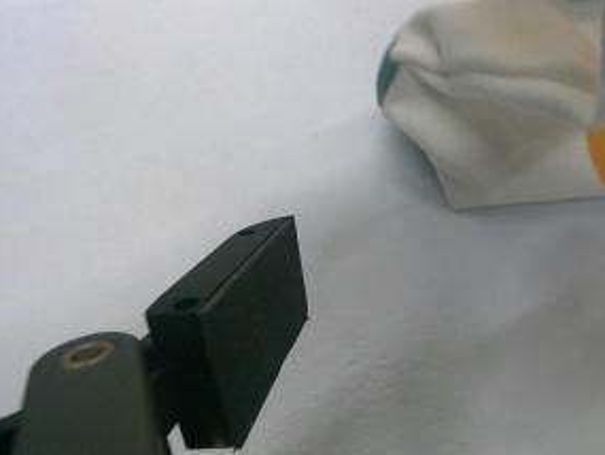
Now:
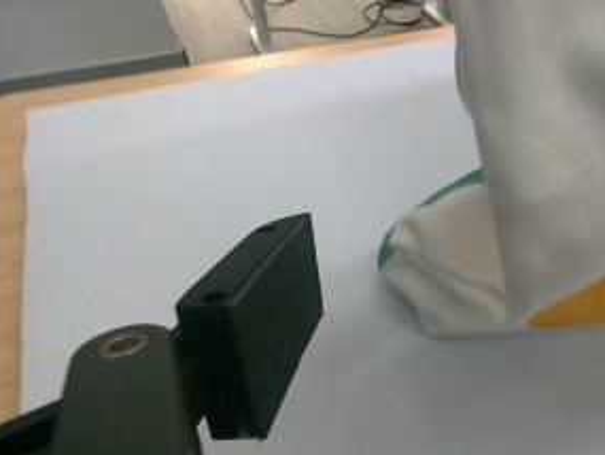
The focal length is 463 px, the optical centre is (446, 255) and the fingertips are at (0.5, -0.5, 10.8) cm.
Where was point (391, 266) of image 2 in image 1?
[397, 99]
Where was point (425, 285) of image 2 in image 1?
[449, 125]
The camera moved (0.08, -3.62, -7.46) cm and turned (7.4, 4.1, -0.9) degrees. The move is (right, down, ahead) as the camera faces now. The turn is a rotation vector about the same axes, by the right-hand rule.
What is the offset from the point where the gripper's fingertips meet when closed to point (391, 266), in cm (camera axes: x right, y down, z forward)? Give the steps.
Same point in image 1: (397, 99)
Lens distortion: small
With the camera's turn undone = (397, 99) rotated by (-7.4, -4.1, 0.9) degrees = (367, 161)
Shift in y = 161 − 266 = -105 px
Pixels from centre = 161 − 255 = -94 px
Depth = (focal length × move down − pixels from centre × move ahead) ÷ shift = (463 × (-3.62) − (-94) × (-7.46)) ÷ (-105) = (-1676.06 − 701.24) ÷ (-105) = -2377.3 ÷ (-105) = 22.6 cm
Right of the camera = (x − centre x) × depth ÷ focal length = (391 − 446) × 22.6 ÷ 463 = -2.7 cm
Down from the camera = (y − centre y) × depth ÷ focal length = (266 − 255) × 22.6 ÷ 463 = 0.5 cm
From the fingertips = (right, down, depth) − fingertips = (-2.7, 0.5, 22.6) − (0.5, -0.5, 10.8) = (-3.2, 1.0, 11.8) cm
Between the fingers? no
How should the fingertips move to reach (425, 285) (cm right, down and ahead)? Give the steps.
Same point in image 1: (449, 125)
Lens distortion: small
With the camera's turn undone = (449, 125) rotated by (-7.4, -4.1, 0.9) degrees = (418, 187)
Shift in y = 187 − 285 = -98 px
Pixels from centre = 187 − 255 = -68 px
Depth = (focal length × move down − pixels from centre × move ahead) ÷ shift = (463 × (-3.62) − (-68) × (-7.46)) ÷ (-98) = (-1676.06 − 507.28) ÷ (-98) = -2183.34 ÷ (-98) = 22.3 cm
Right of the camera = (x − centre x) × depth ÷ focal length = (425 − 446) × 22.3 ÷ 463 = -1.0 cm
Down from the camera = (y − centre y) × depth ÷ focal length = (285 − 255) × 22.3 ÷ 463 = 1.4 cm
From the fingertips = (right, down, depth) − fingertips = (-1.0, 1.4, 22.3) − (0.5, -0.5, 10.8) = (-1.5, 1.9, 11.5) cm
Between the fingers? no
